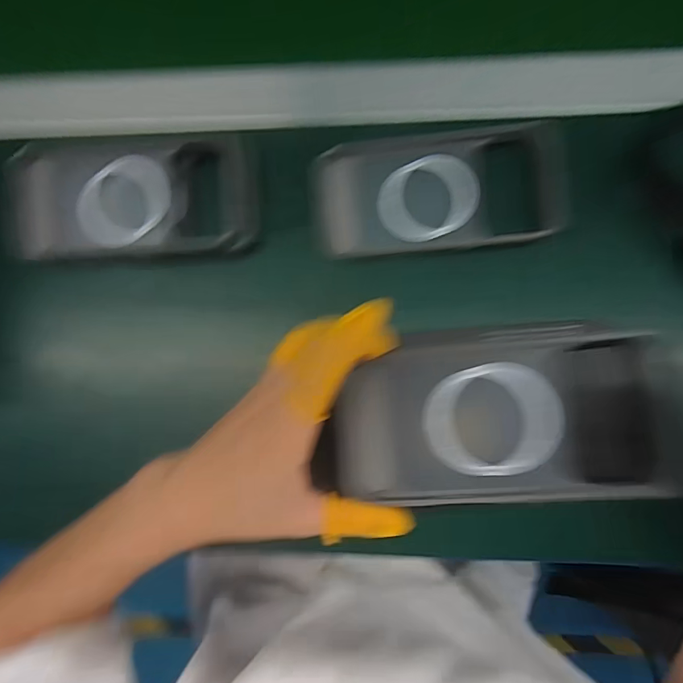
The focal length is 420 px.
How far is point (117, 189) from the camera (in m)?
0.272
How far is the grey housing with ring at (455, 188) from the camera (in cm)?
28.3
